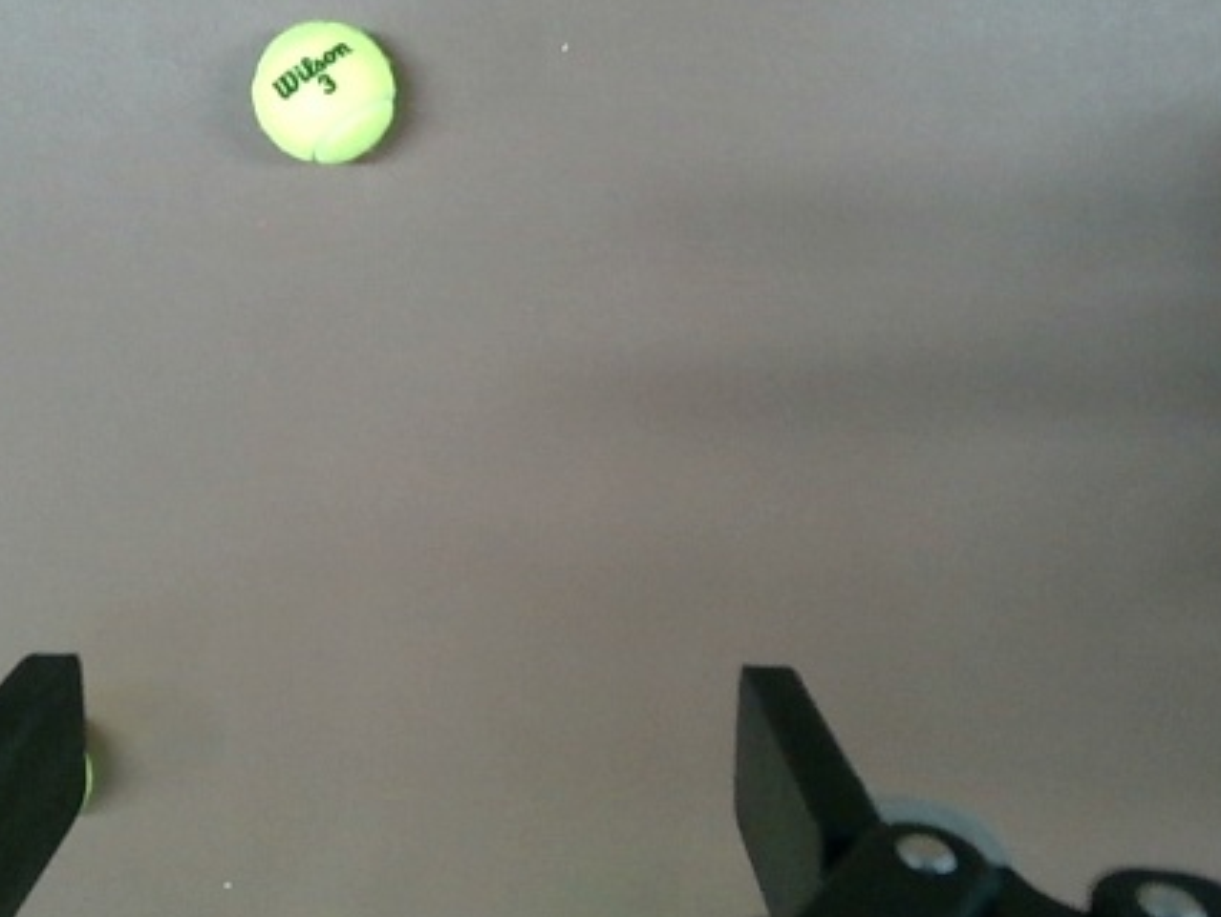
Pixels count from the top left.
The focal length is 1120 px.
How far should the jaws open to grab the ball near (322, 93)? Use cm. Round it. In reality, the ball near (322, 93) is 7 centimeters wide.
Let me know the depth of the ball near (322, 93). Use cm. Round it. In camera coordinates, the ball near (322, 93) has a depth of 52 centimeters.
